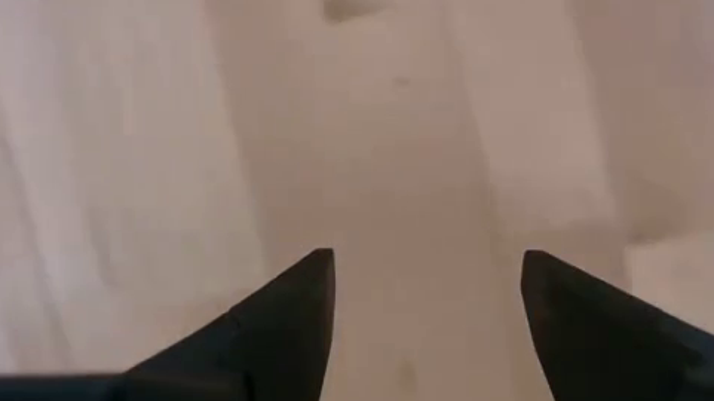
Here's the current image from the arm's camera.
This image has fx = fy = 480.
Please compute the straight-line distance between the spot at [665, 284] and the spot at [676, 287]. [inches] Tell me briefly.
Around 0.2 in, point to point.
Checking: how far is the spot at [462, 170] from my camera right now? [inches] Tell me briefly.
Maybe 7.7 in.
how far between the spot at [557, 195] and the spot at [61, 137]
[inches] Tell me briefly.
8.1 in
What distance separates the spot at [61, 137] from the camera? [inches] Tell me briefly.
The camera is 8.3 in from the spot at [61, 137].
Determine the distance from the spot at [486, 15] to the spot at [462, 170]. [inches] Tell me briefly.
Straight line: 2.4 in.
